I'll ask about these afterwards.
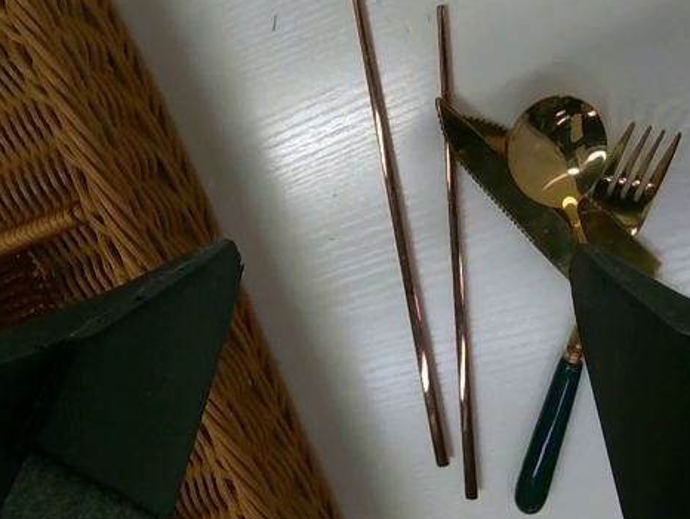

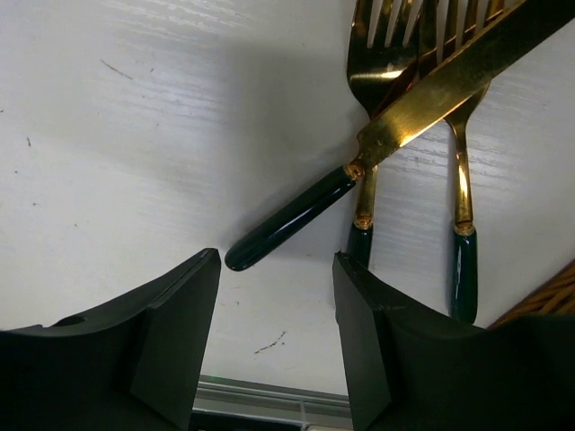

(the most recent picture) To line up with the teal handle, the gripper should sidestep right.
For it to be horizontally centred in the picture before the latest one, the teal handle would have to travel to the left.
